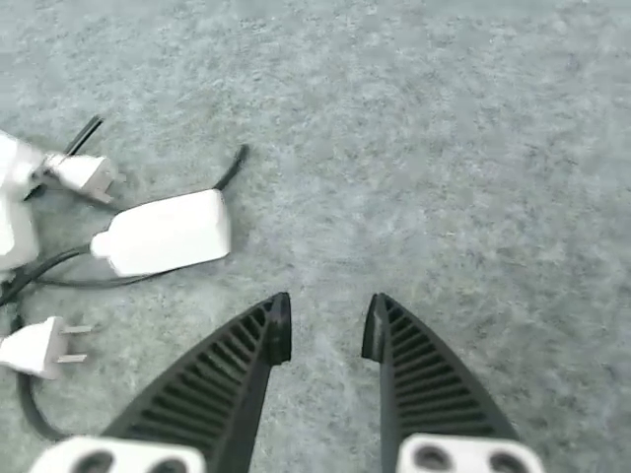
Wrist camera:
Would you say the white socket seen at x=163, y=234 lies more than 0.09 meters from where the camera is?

Yes.

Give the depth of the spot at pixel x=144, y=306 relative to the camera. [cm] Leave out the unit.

20.1

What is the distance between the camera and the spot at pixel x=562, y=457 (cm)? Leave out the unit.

15.6

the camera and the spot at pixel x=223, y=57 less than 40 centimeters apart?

Yes.

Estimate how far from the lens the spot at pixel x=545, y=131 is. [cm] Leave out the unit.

21.6

